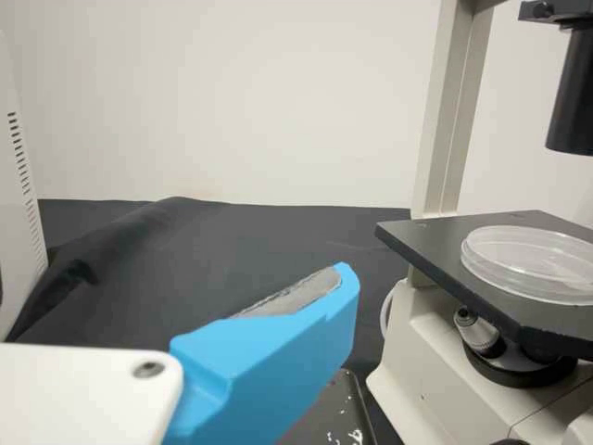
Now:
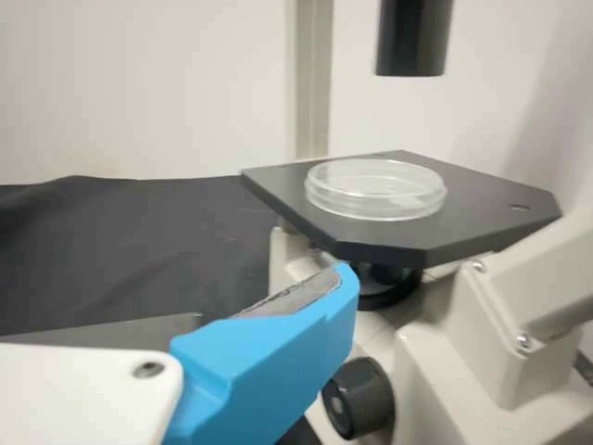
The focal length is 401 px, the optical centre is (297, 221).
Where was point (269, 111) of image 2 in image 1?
[361, 146]
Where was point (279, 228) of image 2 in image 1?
[405, 281]
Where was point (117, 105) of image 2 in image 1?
[221, 135]
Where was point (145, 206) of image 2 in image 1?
[241, 232]
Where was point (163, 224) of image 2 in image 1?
[260, 252]
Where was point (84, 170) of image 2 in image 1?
[186, 192]
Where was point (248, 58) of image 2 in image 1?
[347, 96]
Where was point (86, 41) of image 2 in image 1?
[201, 77]
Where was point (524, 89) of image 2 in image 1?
out of view
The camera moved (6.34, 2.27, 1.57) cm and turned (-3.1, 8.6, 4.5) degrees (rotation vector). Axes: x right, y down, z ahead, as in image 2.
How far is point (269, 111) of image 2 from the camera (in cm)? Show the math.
Match in image 1: (361, 146)
Lens distortion: small
Without the rotation = (361, 146) rotated by (3.1, -8.6, -4.5) degrees = (294, 122)
Shift in x = 294 - 269 = 25 px
Pixels from centre = 294 - 297 = -3 px
Depth = (focal length * move right - pixels from centre * move ahead) / shift = (401 * 6.34 - (-3) * 1.57) / 25 = (2542.34 - (-4.71)) / 25 = 2547.05 / 25 = 101.9 cm
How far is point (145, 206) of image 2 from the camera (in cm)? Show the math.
Match in image 1: (241, 232)
Lens distortion: small
Without the rotation = (241, 232) rotated by (3.1, -8.6, -4.5) degrees = (178, 217)
Shift in x = 178 - 145 = 33 px
Pixels from centre = 178 - 297 = -119 px
Depth = (focal length * move right - pixels from centre * move ahead) / shift = (401 * 6.34 - (-119) * 1.57) / 33 = (2542.34 - (-186.83)) / 33 = 2729.17 / 33 = 82.7 cm
